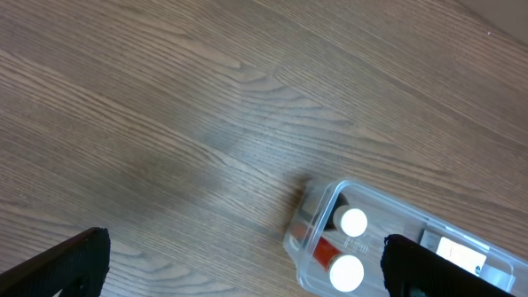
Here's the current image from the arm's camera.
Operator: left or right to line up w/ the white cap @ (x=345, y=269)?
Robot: right
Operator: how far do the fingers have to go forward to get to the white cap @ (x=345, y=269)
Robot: 12.1cm
